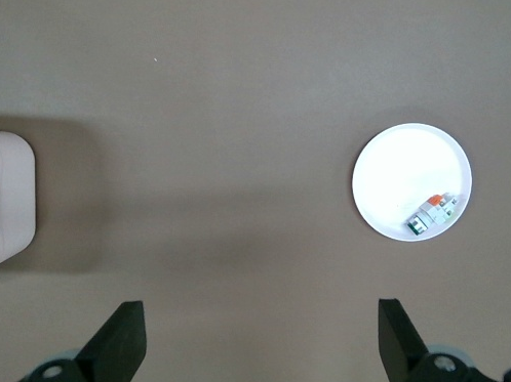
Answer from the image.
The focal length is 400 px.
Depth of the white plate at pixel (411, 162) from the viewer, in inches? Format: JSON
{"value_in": 24.6}

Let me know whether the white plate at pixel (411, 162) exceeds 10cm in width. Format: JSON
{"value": true}

